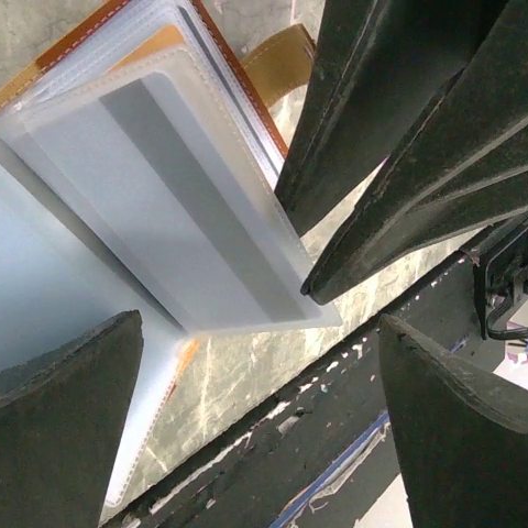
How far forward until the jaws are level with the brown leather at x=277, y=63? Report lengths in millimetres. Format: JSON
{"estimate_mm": 88}
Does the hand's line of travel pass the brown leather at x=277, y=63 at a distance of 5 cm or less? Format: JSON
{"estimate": true}
